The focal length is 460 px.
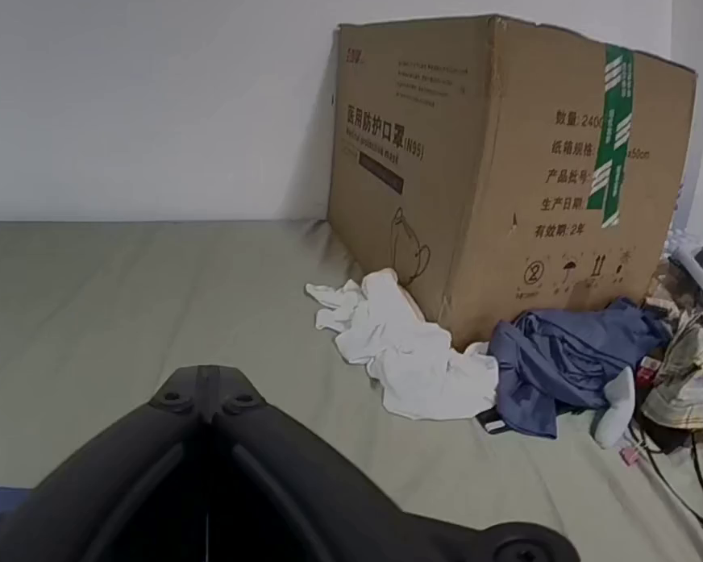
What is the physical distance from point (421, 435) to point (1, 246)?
0.894m

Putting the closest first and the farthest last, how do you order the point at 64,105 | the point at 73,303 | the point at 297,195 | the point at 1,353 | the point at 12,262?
1. the point at 1,353
2. the point at 73,303
3. the point at 12,262
4. the point at 64,105
5. the point at 297,195

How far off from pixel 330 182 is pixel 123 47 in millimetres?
623

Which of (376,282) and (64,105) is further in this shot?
(64,105)

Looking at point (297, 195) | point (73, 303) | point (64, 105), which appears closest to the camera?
point (73, 303)

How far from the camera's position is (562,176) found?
63.7 centimetres

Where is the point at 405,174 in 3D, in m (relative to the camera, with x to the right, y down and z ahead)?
(0.098, -0.177, 0.781)

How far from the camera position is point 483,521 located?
460mm

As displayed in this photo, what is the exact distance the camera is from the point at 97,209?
0.999 meters

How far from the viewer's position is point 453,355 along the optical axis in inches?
25.89

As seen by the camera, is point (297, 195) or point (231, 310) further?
point (297, 195)

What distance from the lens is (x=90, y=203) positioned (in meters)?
0.987

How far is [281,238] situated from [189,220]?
0.789ft

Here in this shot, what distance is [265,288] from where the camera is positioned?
833mm

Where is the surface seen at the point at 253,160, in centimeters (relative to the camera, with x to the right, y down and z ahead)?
(-23.7, -29.6, 108.8)

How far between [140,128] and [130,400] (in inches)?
27.71

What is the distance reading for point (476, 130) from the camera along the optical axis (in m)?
0.578

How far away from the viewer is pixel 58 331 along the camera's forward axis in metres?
0.596

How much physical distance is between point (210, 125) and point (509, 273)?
0.748m

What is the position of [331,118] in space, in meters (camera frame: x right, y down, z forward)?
(-0.039, -0.404, 1.107)

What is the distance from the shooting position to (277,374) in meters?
0.628

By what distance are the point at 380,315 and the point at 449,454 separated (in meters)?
0.253

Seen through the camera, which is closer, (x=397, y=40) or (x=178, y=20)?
(x=397, y=40)
